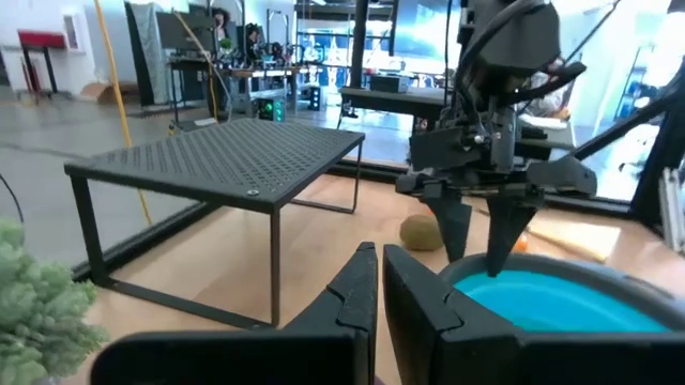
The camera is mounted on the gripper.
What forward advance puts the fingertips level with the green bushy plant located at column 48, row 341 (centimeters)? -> 5.4 centimeters forward.
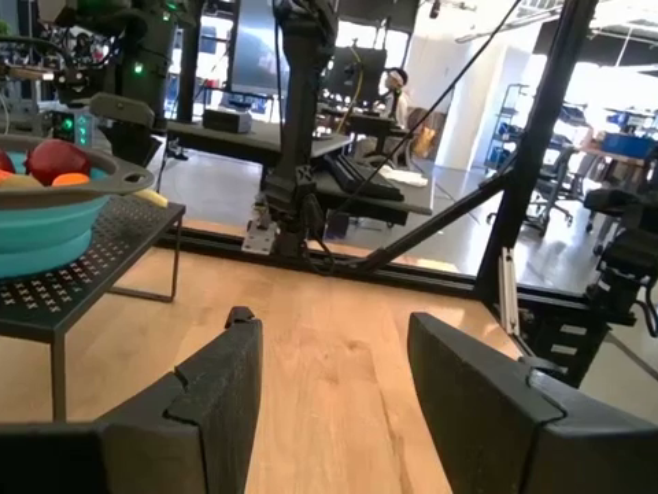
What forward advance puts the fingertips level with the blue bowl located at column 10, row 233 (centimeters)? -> 17.8 centimeters forward.
